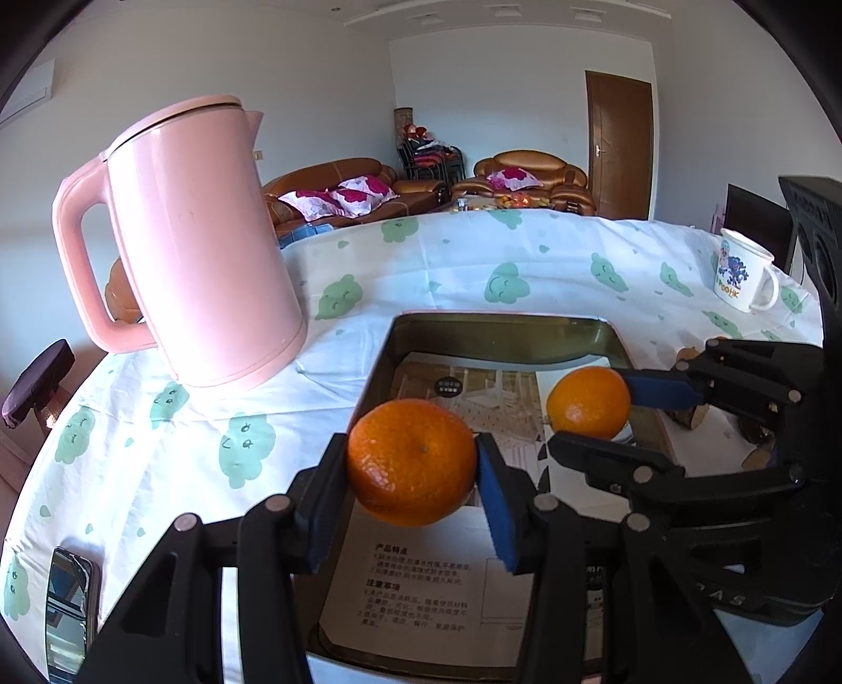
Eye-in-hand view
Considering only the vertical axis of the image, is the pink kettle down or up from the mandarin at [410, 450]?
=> up
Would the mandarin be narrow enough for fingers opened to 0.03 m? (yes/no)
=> No
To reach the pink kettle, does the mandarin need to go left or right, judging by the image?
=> left
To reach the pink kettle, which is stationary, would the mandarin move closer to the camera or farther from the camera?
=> farther
